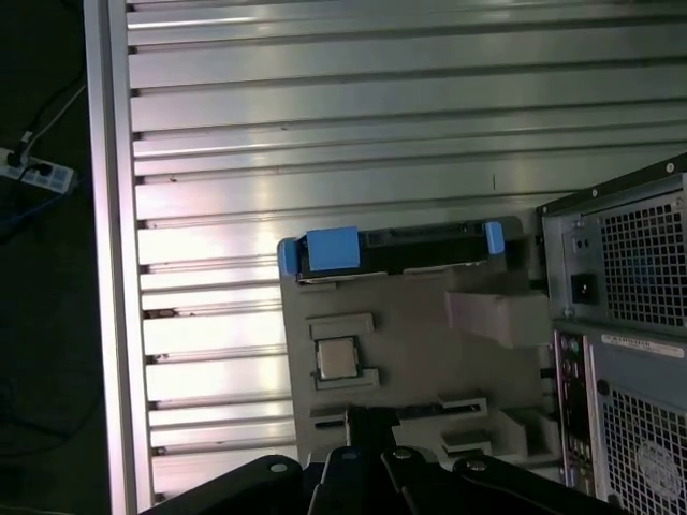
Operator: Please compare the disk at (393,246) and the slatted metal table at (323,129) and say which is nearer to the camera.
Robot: disk
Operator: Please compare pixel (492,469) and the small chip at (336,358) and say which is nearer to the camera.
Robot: pixel (492,469)
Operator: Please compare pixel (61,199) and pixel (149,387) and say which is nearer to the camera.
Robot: pixel (149,387)
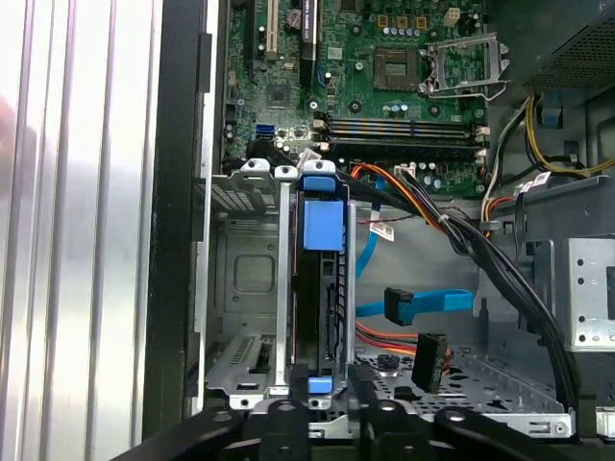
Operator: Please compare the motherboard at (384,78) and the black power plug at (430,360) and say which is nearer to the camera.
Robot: black power plug
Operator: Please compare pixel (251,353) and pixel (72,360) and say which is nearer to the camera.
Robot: pixel (251,353)
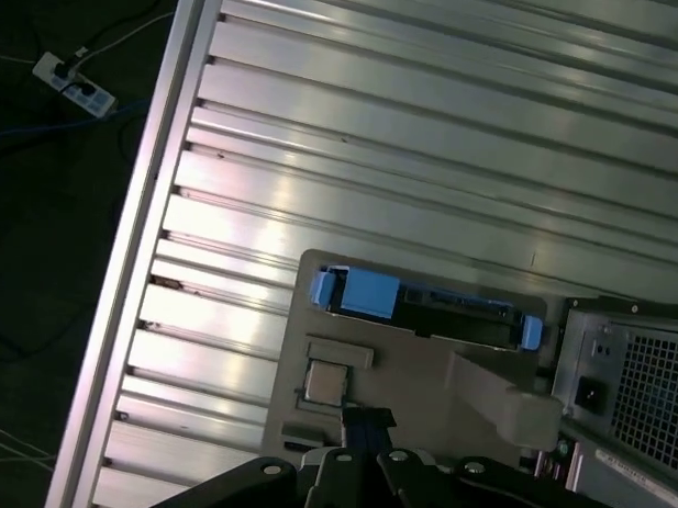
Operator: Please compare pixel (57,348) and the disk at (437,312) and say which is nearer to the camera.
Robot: disk at (437,312)
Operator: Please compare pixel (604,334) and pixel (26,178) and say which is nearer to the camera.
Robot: pixel (604,334)
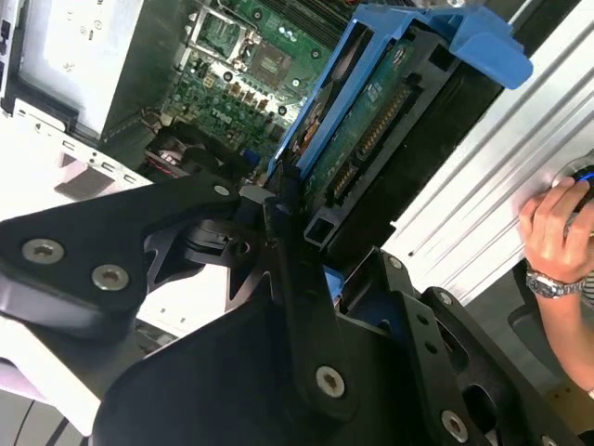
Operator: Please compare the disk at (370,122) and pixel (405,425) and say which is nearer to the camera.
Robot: pixel (405,425)
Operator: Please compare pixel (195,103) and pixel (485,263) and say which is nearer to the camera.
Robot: pixel (195,103)
